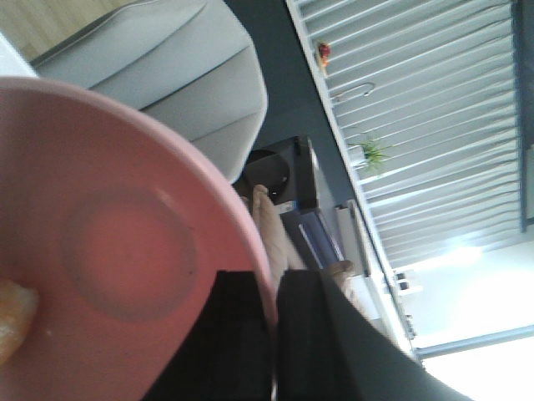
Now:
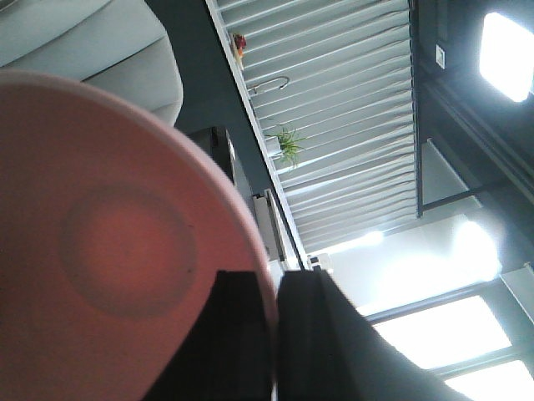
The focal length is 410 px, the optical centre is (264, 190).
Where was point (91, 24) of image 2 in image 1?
[180, 37]
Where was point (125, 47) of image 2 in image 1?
[211, 58]
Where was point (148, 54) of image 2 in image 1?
[233, 64]
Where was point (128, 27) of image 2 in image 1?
[215, 37]
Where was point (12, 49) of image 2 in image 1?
[108, 65]
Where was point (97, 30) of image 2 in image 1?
[185, 43]
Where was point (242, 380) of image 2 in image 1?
on the gripper
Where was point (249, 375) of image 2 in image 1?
on the gripper
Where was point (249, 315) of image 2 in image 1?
on the gripper
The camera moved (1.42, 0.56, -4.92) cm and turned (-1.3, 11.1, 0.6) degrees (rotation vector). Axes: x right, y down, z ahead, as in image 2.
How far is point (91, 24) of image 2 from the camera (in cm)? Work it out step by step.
Same point in image 1: (180, 37)
Lens distortion: small
Without the rotation = (180, 37) rotated by (1.3, -11.1, -0.6) degrees = (90, 18)
Parallax in y = 18 − 24 = -6 px, too small to triangulate
Depth ≈ 90.7 cm
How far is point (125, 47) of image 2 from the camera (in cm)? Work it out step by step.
Same point in image 1: (211, 58)
Lens distortion: small
Without the rotation = (211, 58) rotated by (1.3, -11.1, -0.6) degrees = (125, 42)
Parallax in y = 42 − 47 = -5 px, too small to triangulate
Depth ≈ 99.0 cm
